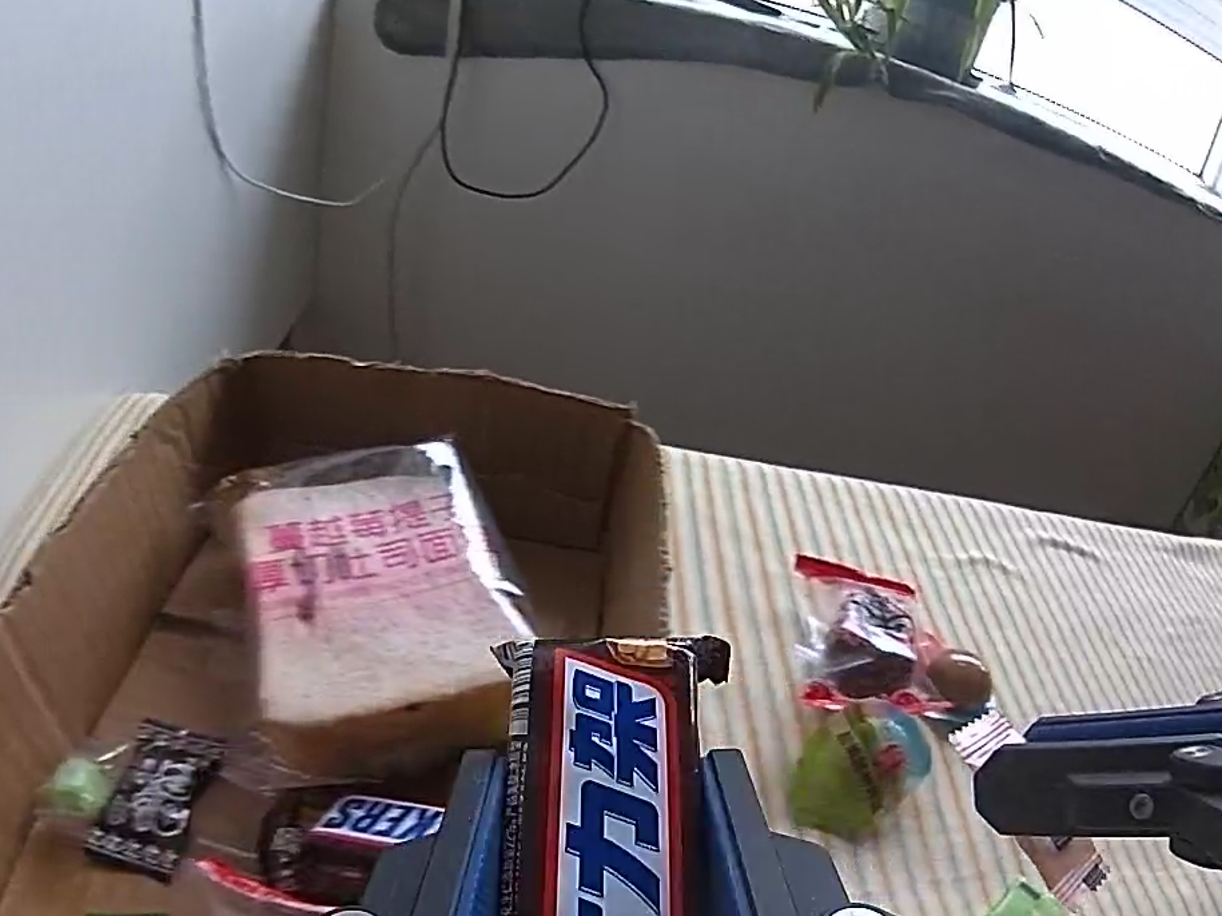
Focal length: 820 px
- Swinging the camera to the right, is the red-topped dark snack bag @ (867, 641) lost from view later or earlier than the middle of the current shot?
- later
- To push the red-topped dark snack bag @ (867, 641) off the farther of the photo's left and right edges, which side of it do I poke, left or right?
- right
